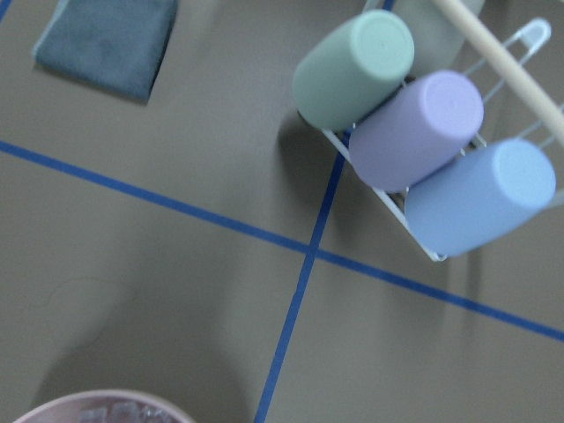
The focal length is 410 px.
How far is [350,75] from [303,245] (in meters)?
0.183

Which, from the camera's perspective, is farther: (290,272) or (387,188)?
(290,272)

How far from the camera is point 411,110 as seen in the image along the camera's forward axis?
11.93 inches

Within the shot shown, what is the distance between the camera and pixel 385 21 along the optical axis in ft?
0.972

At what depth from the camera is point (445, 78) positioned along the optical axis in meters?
0.300

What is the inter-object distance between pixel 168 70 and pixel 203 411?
1.149 ft

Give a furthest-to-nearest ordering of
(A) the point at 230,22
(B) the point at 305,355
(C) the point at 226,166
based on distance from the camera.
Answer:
(A) the point at 230,22 → (C) the point at 226,166 → (B) the point at 305,355

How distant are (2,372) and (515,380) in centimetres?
50.2

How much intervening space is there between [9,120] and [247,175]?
25.0 cm

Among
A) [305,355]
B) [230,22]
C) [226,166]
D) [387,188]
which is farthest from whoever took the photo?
[230,22]

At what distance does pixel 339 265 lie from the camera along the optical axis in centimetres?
42.2

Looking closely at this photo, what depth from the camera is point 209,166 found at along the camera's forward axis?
16.83 inches

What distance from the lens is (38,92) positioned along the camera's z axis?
0.425 meters

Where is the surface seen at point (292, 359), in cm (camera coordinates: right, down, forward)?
(0.9, 14.7, 40.2)

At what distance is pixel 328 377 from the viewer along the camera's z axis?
0.402 m

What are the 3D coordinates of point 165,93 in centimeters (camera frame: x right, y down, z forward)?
(-12.6, -12.5, 43.7)

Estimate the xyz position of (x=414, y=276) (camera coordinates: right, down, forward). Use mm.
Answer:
(138, 69, 427)

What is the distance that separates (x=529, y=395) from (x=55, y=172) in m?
0.535

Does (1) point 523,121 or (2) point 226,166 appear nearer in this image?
(2) point 226,166

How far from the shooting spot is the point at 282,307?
41.0 cm

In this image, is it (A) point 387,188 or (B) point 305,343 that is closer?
(A) point 387,188

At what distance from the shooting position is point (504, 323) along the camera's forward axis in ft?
1.402

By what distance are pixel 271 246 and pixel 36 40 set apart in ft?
1.095
